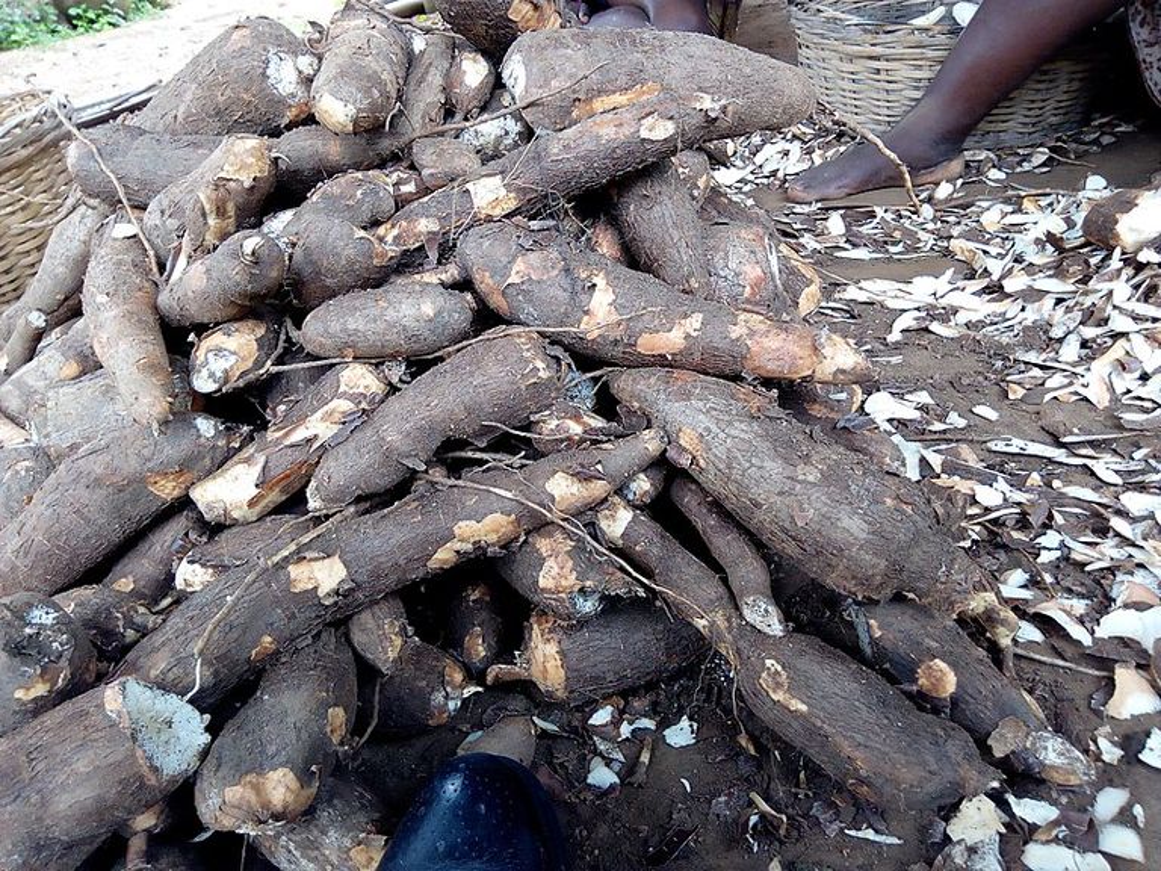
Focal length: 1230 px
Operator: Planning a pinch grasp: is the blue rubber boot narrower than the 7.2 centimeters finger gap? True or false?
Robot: false
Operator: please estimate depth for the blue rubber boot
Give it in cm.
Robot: 72.8 centimeters
